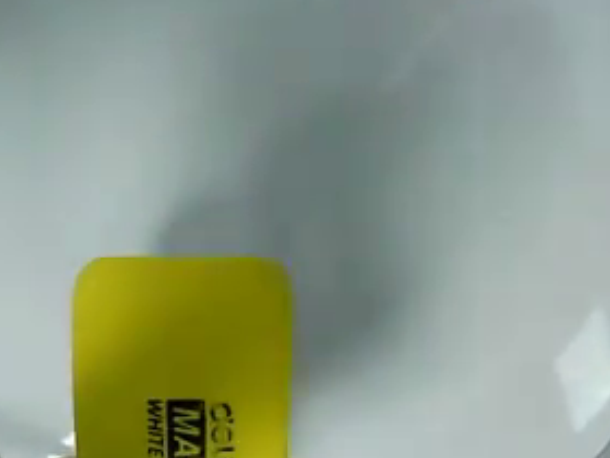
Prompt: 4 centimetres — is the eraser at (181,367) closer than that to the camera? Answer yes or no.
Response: no

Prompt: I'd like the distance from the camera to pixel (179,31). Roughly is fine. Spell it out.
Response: eighteen centimetres

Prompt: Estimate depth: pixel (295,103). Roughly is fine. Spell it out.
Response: nineteen centimetres

